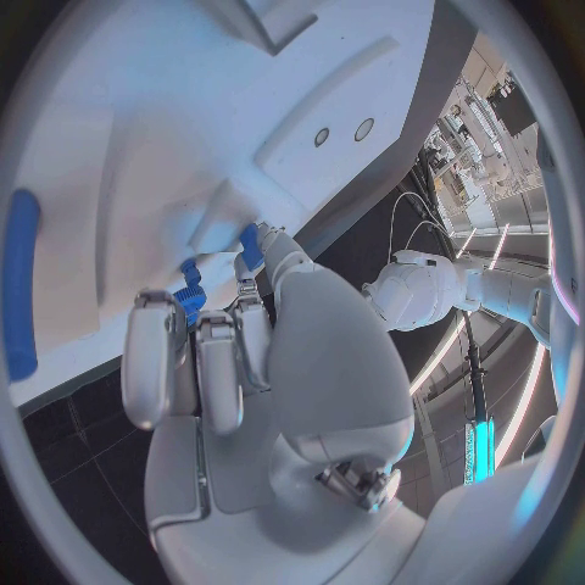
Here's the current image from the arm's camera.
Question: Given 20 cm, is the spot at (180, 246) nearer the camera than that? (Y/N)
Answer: Y

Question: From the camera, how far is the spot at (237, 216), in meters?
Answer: 0.113 m

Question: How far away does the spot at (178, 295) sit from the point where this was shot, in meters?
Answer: 0.140 m

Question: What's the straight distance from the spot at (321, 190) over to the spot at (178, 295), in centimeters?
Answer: 16.8 cm

